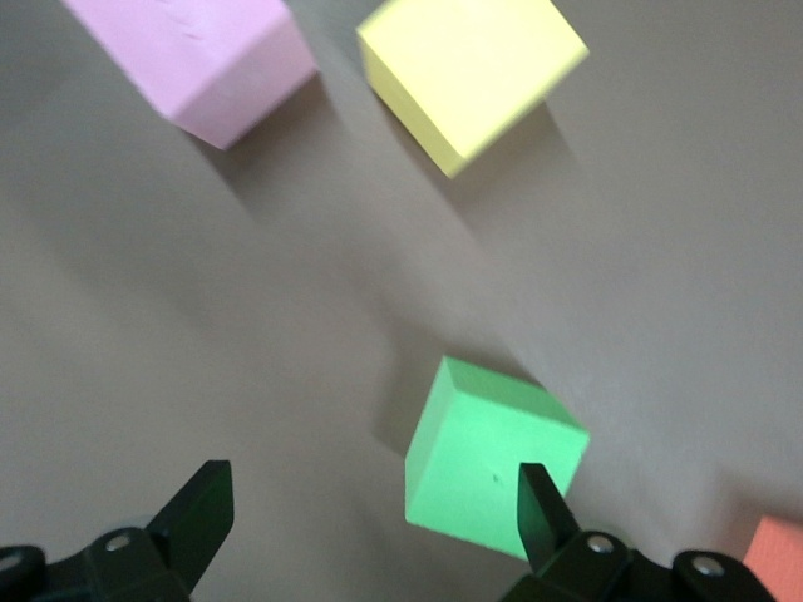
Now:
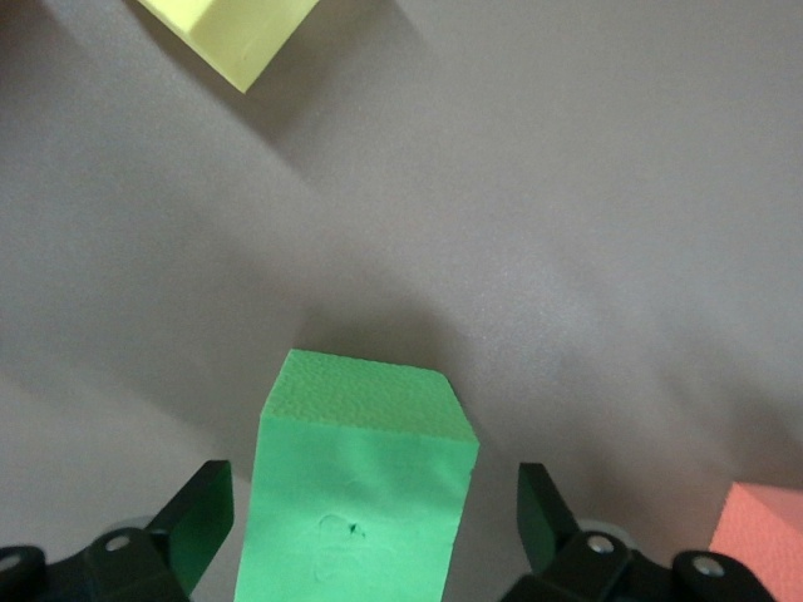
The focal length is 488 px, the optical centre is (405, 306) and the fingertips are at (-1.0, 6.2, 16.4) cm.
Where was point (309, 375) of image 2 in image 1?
[465, 372]
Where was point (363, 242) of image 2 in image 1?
[507, 292]
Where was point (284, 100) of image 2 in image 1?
[474, 187]
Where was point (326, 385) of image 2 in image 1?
[480, 380]
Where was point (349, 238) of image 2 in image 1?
[498, 288]
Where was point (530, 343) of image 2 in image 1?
[616, 380]
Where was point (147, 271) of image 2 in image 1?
[359, 286]
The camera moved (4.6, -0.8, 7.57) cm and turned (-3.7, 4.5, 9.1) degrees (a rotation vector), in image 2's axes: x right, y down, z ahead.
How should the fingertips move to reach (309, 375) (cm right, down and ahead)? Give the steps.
In image 1: (465, 372)
Lens distortion: small
Without the rotation = (465, 372) rotated by (3.7, -4.5, -9.1) degrees = (433, 333)
Parallax in x = 433 − 309 = 124 px
Pixels from centre = 433 − 405 = 28 px
Depth = (focal length × move right − pixels from centre × move ahead) / parallax = (488 × 4.6 − 28 × 7.57) / 124 = (2244.8 − 211.96) / 124 = 2032.84 / 124 = 16.4 cm
Right of the camera = (x − centre x) × depth / focal length = (309 − 405) × 16.4 / 488 = -3.2 cm
Down from the camera = (y − centre y) × depth / focal length = (375 − 306) × 16.4 / 488 = 2.3 cm
Offset = (right, down, depth) − fingertips = (-3.2, 2.3, 16.4) − (-1.0, 6.2, 16.4) = (-2.2, -3.9, 0.0) cm
Would the fingertips close on that exact spot? no
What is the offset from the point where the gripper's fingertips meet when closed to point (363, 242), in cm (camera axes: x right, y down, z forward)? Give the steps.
In image 1: (507, 292)
Lens distortion: small
Without the rotation = (507, 292) rotated by (3.7, -4.5, -9.1) degrees = (462, 248)
Parallax in x = 462 − 363 = 99 px
Pixels from centre = 462 − 405 = 57 px
Depth = (focal length × move right − pixels from centre × move ahead) / parallax = (488 × 4.6 − 57 × 7.57) / 99 = (2244.8 − 431.49) / 99 = 1813.31 / 99 = 18.3 cm
Right of the camera = (x − centre x) × depth / focal length = (363 − 405) × 18.3 / 488 = -1.6 cm
Down from the camera = (y − centre y) × depth / focal length = (242 − 306) × 18.3 / 488 = -2.4 cm
Offset = (right, down, depth) − fingertips = (-1.6, -2.4, 18.3) − (-1.0, 6.2, 16.4) = (-0.6, -8.6, 1.9) cm
Would the fingertips close on that exact spot? no
